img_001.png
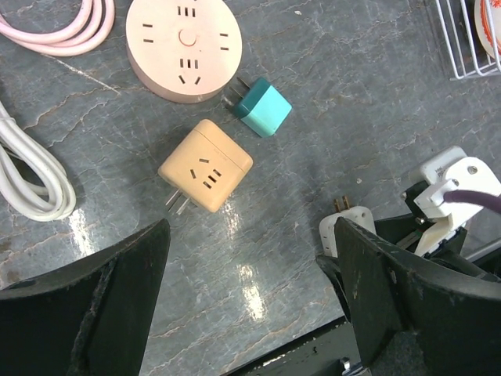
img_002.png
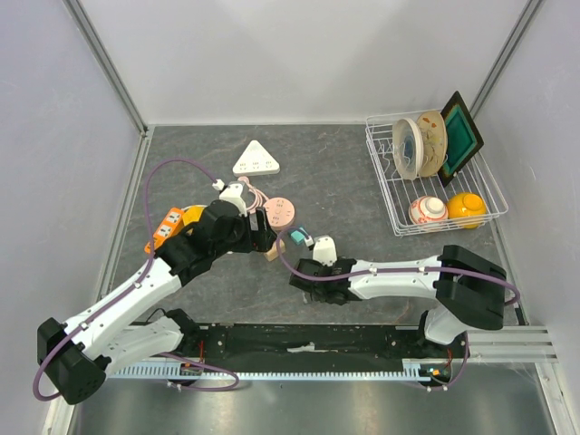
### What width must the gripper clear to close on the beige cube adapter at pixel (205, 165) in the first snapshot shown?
56 mm

